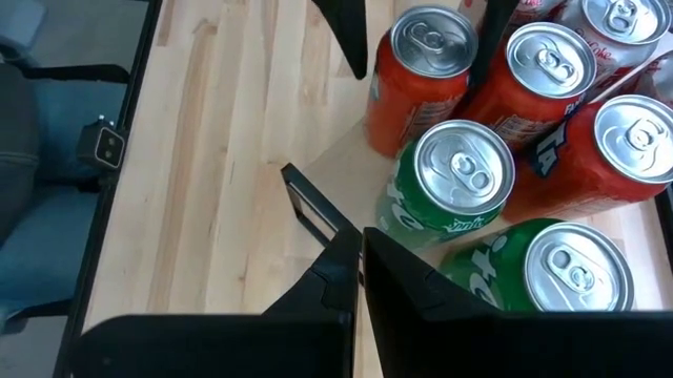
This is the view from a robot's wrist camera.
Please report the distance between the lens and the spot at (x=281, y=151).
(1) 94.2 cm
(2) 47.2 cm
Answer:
2
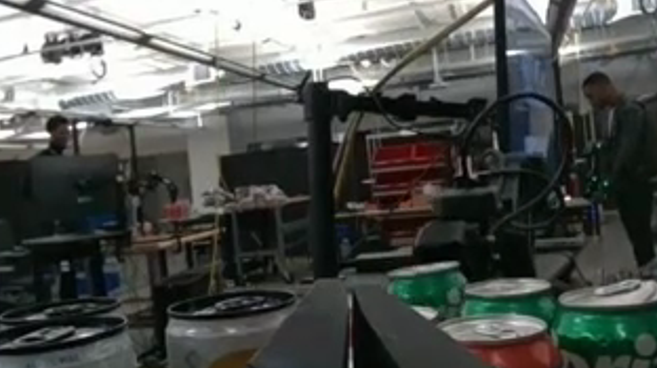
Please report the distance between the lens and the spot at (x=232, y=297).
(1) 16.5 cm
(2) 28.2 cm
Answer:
2
